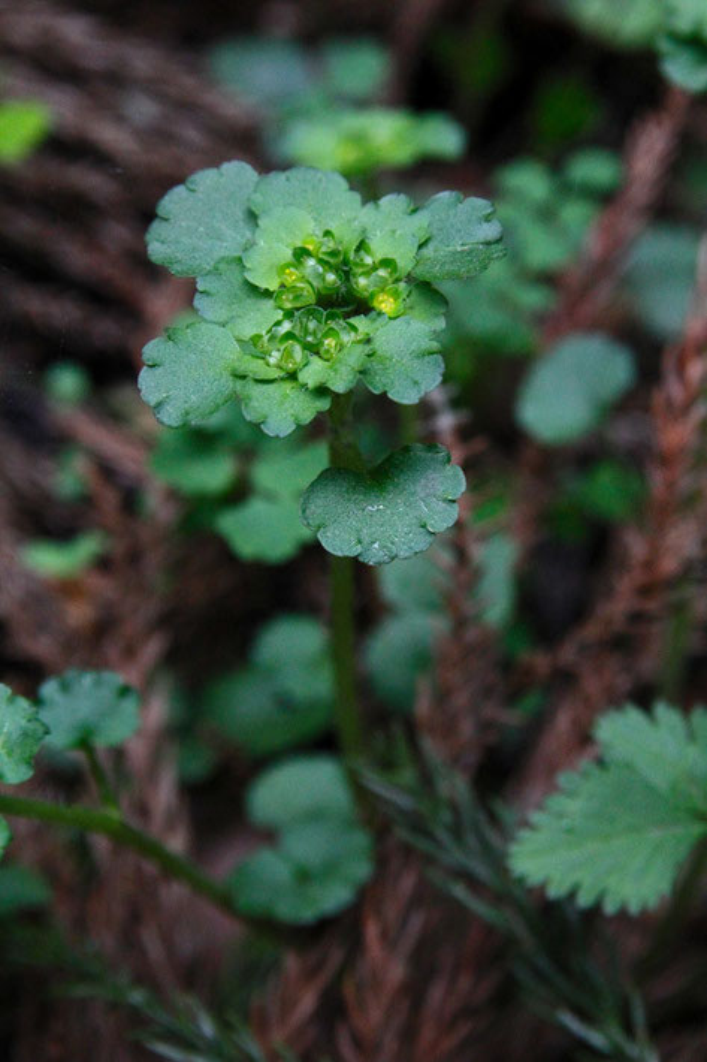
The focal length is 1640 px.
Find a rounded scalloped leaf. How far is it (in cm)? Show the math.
Location: (386, 504)
Endpoints: (310, 527), (464, 482)
Apparent size = √((464 - 310)² + (527 - 482)²) = 160 px
True size ≈ 1.5 cm
Depth = focal length × true size / apparent size = 1640 × 1.5 / 160 = 15.4 cm
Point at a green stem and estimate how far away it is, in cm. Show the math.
Location: (344, 594)
Endpoints: (341, 397), (350, 762)
Apparent size = √((350 - 341)² + (762 - 397)²) = 365 px
True size ≈ 4.1 cm
Depth = focal length × true size / apparent size = 1640 × 4.1 / 365 = 18.4 cm
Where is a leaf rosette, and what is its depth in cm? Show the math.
Location: (305, 293)
Endpoints: (147, 347), (499, 243)
Apparent size = √((499 - 147)² + (347 - 243)²) = 367 px
True size ≈ 3.5 cm
Depth = focal length × true size / apparent size = 1640 × 3.5 / 367 = 15.6 cm
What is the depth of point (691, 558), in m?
0.215
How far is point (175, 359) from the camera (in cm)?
15.3
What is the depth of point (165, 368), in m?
0.153
